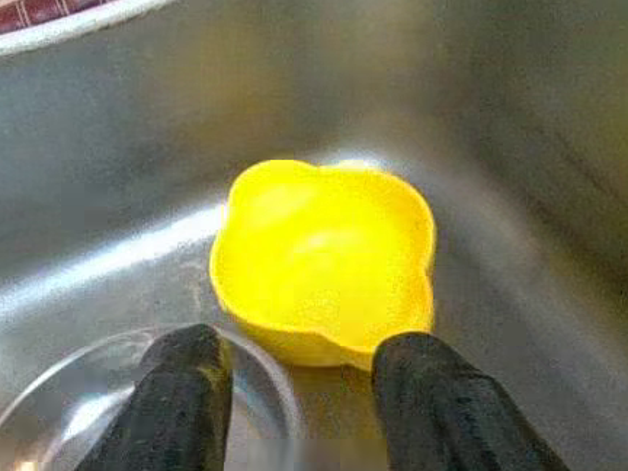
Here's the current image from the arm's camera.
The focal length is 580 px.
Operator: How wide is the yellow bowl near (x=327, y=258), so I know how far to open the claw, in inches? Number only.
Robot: 4.1
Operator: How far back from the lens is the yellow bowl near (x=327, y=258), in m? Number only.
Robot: 0.302
